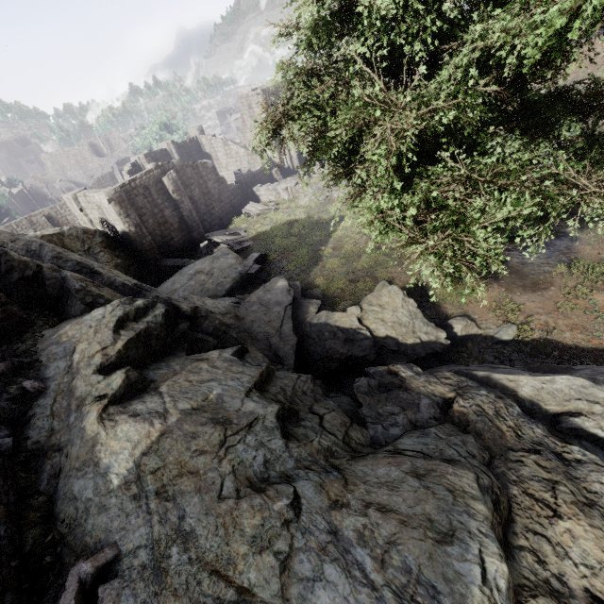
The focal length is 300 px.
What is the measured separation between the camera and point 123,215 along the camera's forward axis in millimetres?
22125

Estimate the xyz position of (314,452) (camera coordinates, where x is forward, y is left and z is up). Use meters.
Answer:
(4.67, -0.20, -2.33)

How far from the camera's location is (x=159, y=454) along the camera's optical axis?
454 cm

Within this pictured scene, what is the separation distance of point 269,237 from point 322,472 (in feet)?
73.9

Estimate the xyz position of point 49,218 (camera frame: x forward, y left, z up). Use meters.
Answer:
(36.72, 30.69, 10.16)

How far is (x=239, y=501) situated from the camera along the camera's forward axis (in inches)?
150

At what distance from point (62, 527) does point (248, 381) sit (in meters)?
3.31

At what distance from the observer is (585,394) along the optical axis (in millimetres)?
6367

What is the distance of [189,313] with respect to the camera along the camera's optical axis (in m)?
10.7

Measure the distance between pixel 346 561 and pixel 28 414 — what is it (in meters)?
6.42

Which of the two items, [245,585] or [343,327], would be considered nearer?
[245,585]

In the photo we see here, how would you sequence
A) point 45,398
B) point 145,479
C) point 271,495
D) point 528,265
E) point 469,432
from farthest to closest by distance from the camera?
point 528,265
point 45,398
point 469,432
point 145,479
point 271,495

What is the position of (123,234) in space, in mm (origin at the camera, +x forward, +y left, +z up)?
(23203, 13741, 5184)

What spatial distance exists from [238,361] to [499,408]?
550 cm

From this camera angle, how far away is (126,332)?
25.2 feet

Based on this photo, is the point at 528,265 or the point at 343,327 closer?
the point at 343,327

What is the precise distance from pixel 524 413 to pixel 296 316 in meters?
9.22

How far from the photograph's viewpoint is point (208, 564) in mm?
3330

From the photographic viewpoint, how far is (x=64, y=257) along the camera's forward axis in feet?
42.8

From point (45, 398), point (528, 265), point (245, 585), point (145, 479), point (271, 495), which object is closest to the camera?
point (245, 585)

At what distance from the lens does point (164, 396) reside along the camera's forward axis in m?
5.83

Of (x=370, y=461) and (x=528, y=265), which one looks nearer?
(x=370, y=461)

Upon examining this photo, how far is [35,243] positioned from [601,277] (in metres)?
24.0
